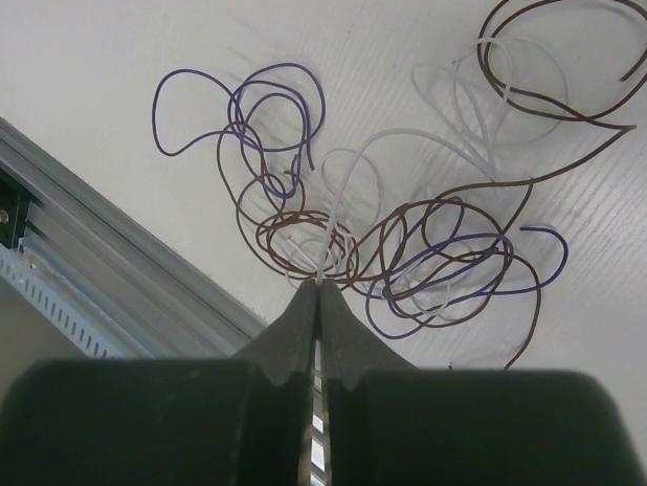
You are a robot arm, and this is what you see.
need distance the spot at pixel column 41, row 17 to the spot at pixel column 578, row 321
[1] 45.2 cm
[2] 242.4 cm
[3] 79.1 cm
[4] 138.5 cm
[1]
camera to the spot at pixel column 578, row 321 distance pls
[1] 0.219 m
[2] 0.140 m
[1]
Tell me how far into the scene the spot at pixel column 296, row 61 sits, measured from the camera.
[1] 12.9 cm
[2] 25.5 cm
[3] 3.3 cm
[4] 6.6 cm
[2]
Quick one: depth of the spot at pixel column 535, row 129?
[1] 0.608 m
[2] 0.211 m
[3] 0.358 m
[2]
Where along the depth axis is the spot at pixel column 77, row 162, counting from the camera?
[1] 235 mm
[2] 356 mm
[2]
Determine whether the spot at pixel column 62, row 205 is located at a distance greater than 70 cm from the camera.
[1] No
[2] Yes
[1]
